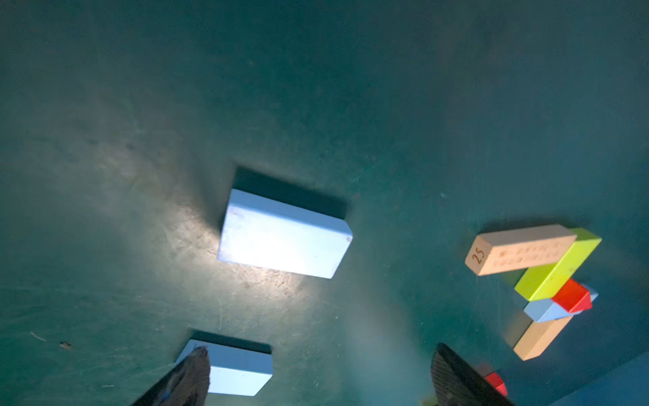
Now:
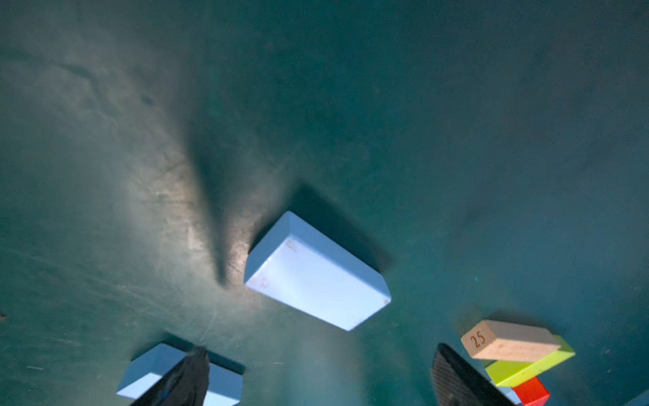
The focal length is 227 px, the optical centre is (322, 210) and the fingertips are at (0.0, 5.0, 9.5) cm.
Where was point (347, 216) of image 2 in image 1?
[285, 176]
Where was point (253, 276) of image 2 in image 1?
[220, 250]
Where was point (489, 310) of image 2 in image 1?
[479, 224]
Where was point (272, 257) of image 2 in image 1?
[225, 228]
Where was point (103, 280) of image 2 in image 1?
[124, 295]
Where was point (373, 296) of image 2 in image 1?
[335, 238]
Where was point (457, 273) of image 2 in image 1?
[419, 195]
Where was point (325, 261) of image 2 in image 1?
[274, 218]
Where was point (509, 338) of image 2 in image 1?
[508, 243]
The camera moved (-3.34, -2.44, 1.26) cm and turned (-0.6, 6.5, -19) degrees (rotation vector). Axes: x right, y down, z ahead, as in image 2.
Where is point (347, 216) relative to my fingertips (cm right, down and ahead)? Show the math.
Match in image 1: (285, 176)
Lens distortion: small
With the camera's turn undone = (285, 176) rotated by (0.6, -6.5, 19) degrees = (272, 158)
Parallax in x = 272 - 347 = -75 px
Pixels from centre = 272 - 322 = -50 px
Depth = (focal length × move right - pixels from centre × move ahead) / parallax = (227 × (-3.34) - (-50) × 1.26) / (-75) = (-758.18 - (-63)) / (-75) = -695.18 / (-75) = 9.3 cm
Right of the camera = (x - centre x) × depth / focal length = (347 - 322) × 9.3 / 227 = 1.0 cm
Down from the camera = (y - centre y) × depth / focal length = (216 - 210) × 9.3 / 227 = 0.2 cm
From the fingertips = (right, down, depth) - fingertips = (1.0, 0.2, 9.3) - (0.0, 5.0, 9.5) = (1.0, -4.8, -0.2) cm
Between the fingers? no
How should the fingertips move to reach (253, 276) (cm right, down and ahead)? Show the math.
Match in image 1: (220, 250)
Lens distortion: small
With the camera's turn undone = (220, 250) rotated by (0.6, -6.5, 19) degrees = (180, 208)
Parallax in x = 180 - 253 = -73 px
Pixels from centre = 180 - 322 = -142 px
Depth = (focal length × move right - pixels from centre × move ahead) / parallax = (227 × (-3.34) - (-142) × 1.26) / (-73) = (-758.18 - (-178.92)) / (-73) = -579.26 / (-73) = 7.9 cm
Right of the camera ≈ -2.4 cm
Down from the camera ≈ 2.1 cm
From the fingertips = (right, down, depth) - fingertips = (-2.4, 2.1, 7.9) - (0.0, 5.0, 9.5) = (-2.4, -2.9, -1.6) cm
Between the fingers? no
